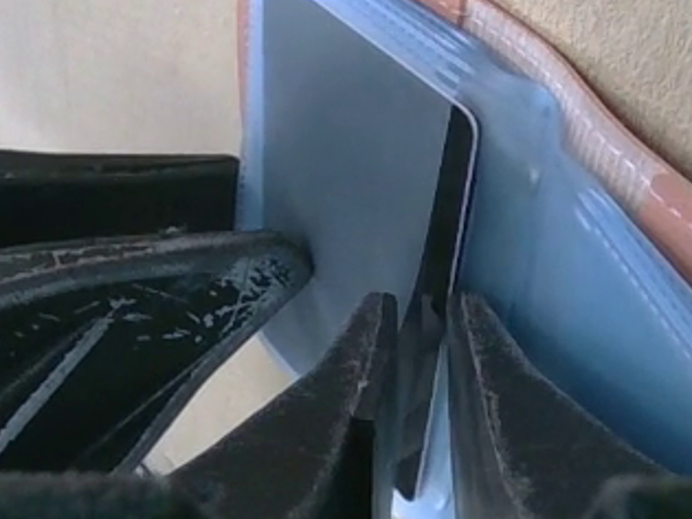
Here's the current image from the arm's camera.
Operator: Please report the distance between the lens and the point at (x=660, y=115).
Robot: 112 mm
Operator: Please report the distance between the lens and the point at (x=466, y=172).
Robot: 137 mm
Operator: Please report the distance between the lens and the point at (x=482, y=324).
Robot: 124 mm
